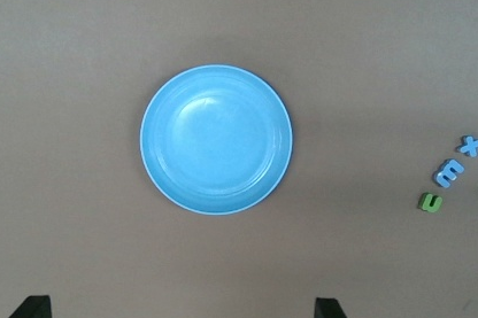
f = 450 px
Operator: Is the blue plate more than 5 inches wide, edge to edge? Return a boolean.
Robot: true
Operator: What depth does the camera see the blue plate at? Give it in inches. Number only.
Robot: 23.8
